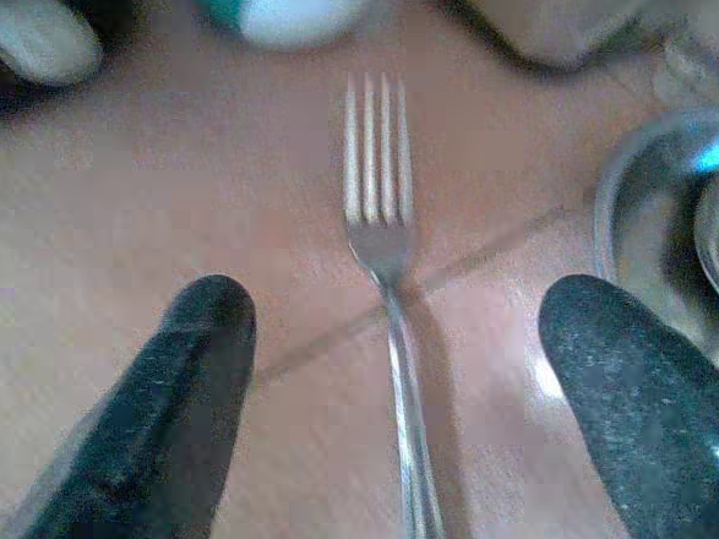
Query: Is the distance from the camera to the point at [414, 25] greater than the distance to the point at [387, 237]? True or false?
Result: True
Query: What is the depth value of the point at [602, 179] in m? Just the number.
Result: 0.160
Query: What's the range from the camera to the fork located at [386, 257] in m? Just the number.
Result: 0.165
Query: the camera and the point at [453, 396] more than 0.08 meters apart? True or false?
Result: True
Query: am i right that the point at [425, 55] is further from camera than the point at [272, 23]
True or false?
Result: True
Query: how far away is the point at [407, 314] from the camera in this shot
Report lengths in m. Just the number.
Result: 0.157
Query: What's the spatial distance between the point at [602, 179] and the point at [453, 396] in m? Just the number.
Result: 0.087
